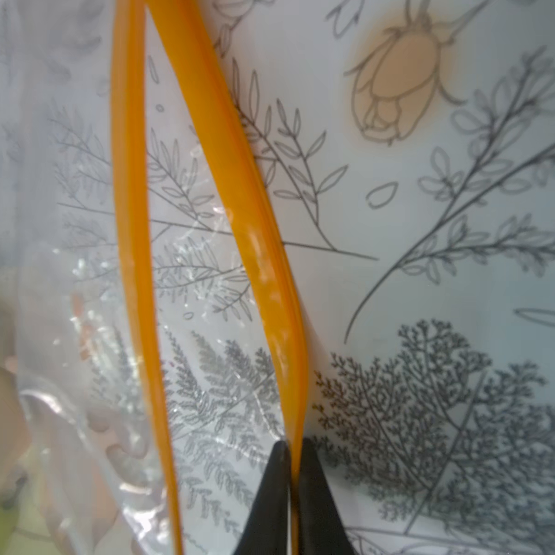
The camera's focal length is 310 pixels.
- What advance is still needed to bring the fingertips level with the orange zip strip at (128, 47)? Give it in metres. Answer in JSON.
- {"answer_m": 0.047}
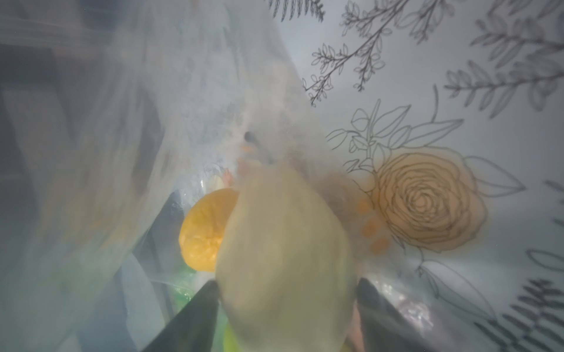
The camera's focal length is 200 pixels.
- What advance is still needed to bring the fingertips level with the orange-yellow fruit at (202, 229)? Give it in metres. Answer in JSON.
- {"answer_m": 0.045}
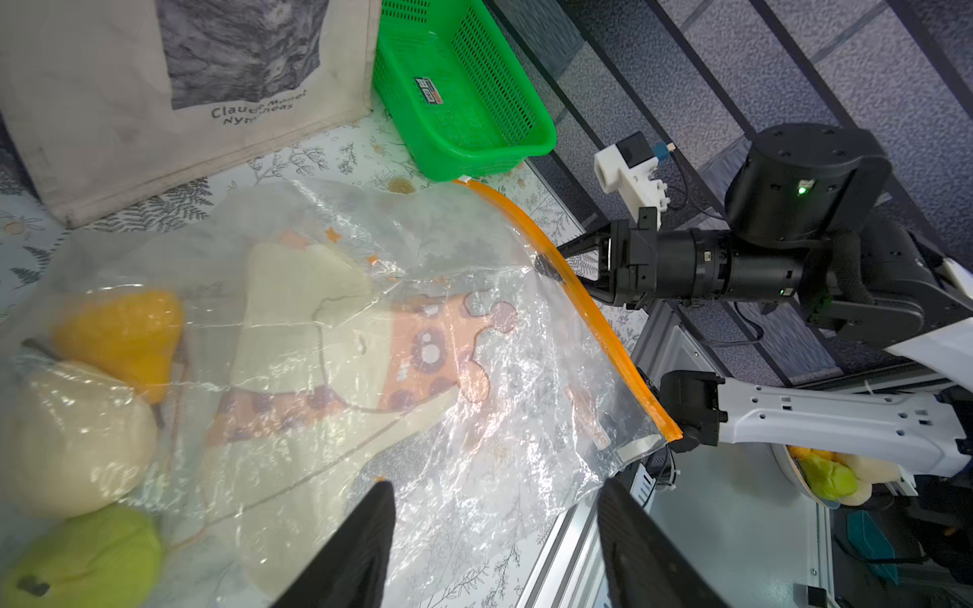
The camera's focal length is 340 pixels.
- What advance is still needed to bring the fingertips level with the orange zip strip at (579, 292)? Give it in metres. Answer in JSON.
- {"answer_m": 0.208}
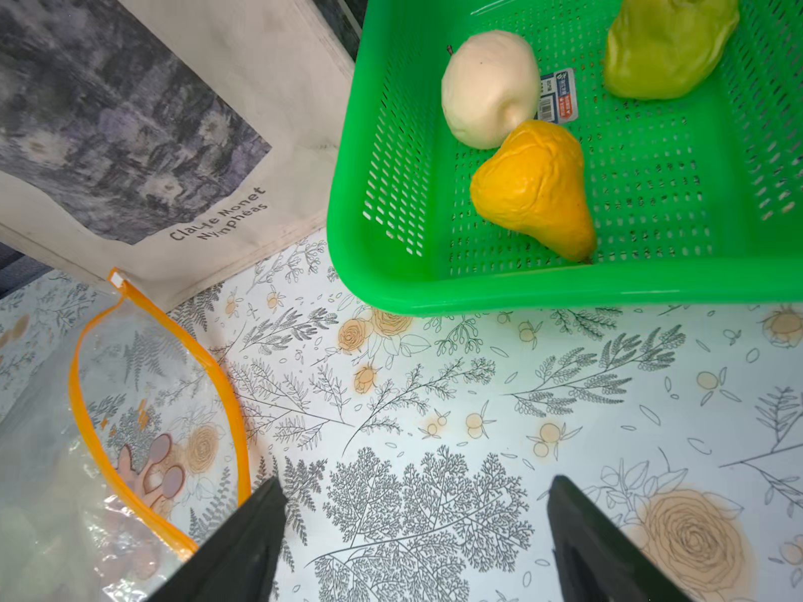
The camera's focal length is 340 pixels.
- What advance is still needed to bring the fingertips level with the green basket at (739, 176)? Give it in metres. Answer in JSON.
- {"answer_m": 0.157}
